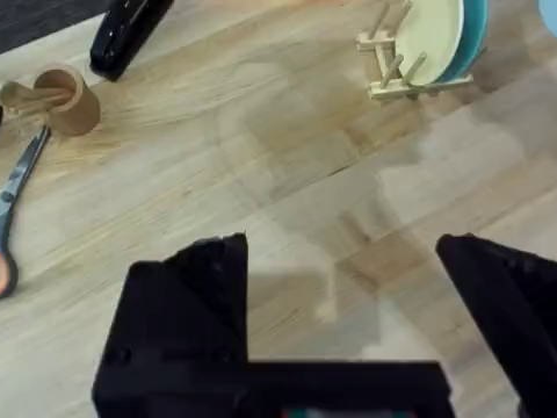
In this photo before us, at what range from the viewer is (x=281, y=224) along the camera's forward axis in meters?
0.47

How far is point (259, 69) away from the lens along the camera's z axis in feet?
1.71

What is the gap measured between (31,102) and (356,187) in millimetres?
351

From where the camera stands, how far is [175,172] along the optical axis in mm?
474

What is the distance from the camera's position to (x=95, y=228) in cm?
44.8

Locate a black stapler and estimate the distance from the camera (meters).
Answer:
(130, 28), 0.485 meters

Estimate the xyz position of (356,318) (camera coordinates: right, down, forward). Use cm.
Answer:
(8.2, 11.6, 45.4)

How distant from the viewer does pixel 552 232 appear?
1.655 feet

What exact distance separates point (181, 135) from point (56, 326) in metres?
0.25

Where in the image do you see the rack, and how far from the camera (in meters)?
[389, 64], 0.533 meters

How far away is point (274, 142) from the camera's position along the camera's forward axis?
497 millimetres

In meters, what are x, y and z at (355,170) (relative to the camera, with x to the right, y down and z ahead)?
(0.089, -0.045, 0.499)

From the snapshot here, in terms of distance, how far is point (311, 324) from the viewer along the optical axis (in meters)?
0.45

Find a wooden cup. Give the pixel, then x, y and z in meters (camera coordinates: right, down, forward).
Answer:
(65, 105), at (-0.219, -0.107, 0.420)

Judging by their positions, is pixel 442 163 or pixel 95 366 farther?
pixel 442 163

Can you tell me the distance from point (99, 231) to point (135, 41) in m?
0.23

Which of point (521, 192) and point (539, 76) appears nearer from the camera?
point (521, 192)

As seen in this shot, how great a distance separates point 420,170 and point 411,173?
12 millimetres

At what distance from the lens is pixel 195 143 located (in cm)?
48.6

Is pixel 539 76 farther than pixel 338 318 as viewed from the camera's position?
Yes
